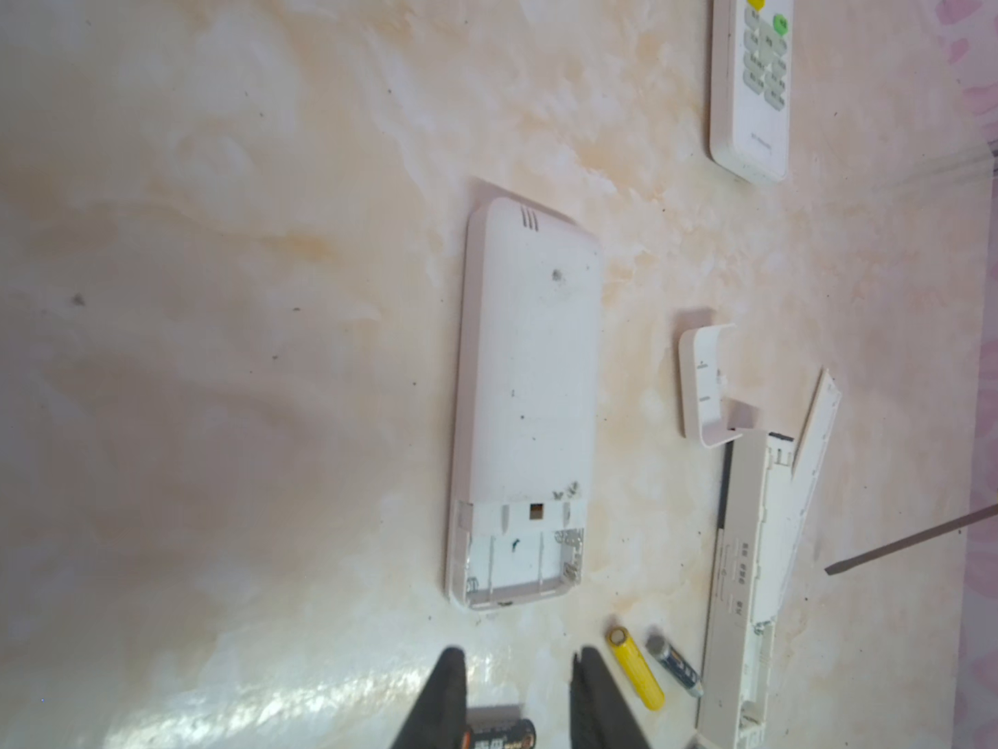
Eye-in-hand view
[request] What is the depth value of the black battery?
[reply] About 160 mm.
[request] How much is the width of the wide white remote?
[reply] About 52 mm, judging by the image.
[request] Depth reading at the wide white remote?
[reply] The camera is 151 mm from the wide white remote.
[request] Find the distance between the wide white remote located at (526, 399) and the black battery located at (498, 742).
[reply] About 112 mm, straight-line.
